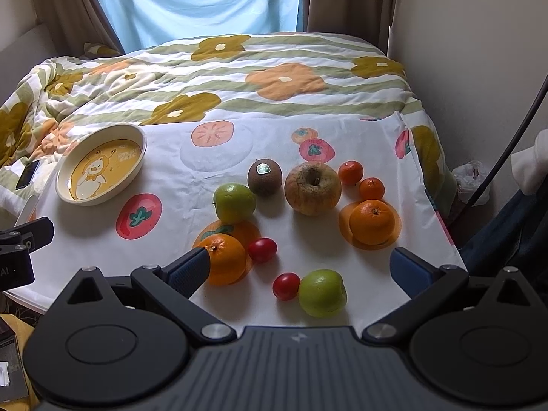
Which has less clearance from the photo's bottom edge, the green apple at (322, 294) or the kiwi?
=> the green apple
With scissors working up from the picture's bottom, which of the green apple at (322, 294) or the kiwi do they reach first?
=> the green apple
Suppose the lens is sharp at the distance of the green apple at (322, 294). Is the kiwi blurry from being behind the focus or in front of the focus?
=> behind the focus
